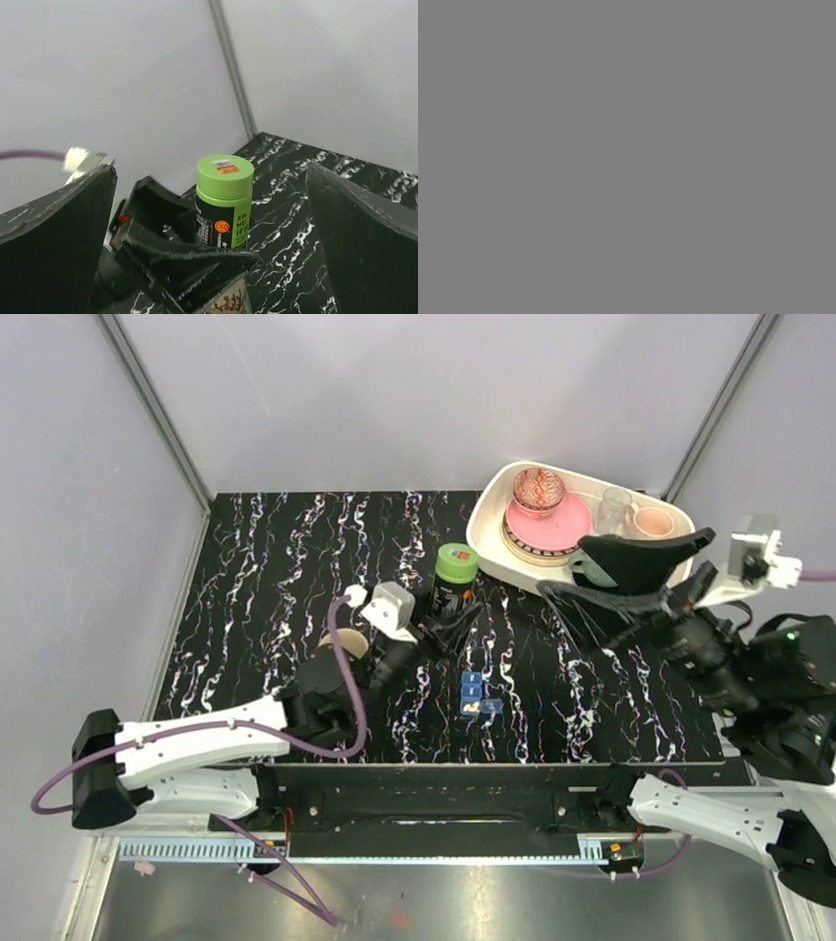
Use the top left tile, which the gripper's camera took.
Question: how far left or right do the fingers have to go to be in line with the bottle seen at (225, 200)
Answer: right 1.1 cm

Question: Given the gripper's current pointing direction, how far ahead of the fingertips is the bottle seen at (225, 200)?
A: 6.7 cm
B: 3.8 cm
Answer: B

